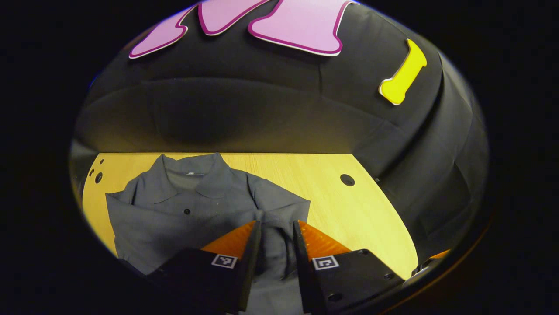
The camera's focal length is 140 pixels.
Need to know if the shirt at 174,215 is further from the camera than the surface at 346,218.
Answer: no
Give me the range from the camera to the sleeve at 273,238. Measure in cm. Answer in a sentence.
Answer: From the viewpoint of this photo, the sleeve at 273,238 is 22.3 centimetres away.
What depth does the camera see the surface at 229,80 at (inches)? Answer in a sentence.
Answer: The estimated depth of the surface at 229,80 from the camera is 7.0 inches.
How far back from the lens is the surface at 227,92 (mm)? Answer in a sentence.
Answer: The range from the camera to the surface at 227,92 is 197 millimetres.
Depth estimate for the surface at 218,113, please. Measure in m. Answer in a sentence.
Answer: The camera sees the surface at 218,113 at a depth of 0.230 metres.
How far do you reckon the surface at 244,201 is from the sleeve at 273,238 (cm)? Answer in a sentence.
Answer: The vector from the surface at 244,201 to the sleeve at 273,238 has a length of 10.8 centimetres.
